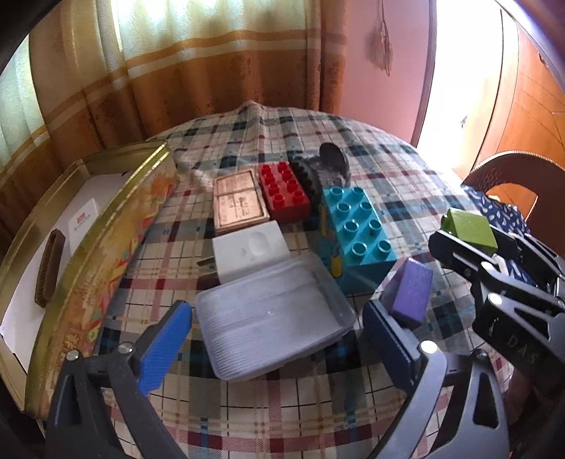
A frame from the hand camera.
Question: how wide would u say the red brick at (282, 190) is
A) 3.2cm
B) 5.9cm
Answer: A) 3.2cm

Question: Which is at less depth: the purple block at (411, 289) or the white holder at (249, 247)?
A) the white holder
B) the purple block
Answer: B) the purple block

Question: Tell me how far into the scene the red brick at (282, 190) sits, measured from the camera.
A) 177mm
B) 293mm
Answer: A) 177mm

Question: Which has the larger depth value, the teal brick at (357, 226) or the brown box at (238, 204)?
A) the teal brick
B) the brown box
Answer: B) the brown box

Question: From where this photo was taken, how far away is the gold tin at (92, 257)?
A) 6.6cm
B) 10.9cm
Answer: B) 10.9cm

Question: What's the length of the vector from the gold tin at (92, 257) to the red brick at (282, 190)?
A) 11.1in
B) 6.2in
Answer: B) 6.2in

